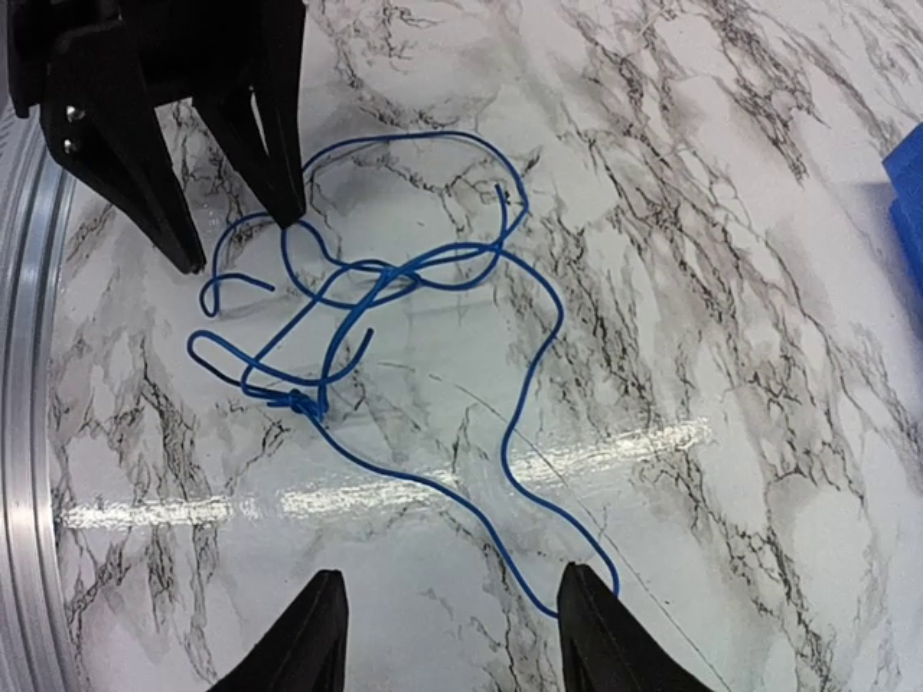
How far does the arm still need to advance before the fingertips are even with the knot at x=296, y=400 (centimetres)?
The knot at x=296, y=400 lies ahead of the gripper tips, along the gripper axis, by 9.2 centimetres.
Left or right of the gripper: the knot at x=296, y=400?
With respect to the fingers, the knot at x=296, y=400 is located on the left.
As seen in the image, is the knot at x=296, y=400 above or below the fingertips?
In the image, the knot at x=296, y=400 is above the fingertips.
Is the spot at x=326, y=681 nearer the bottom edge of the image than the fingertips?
Yes.
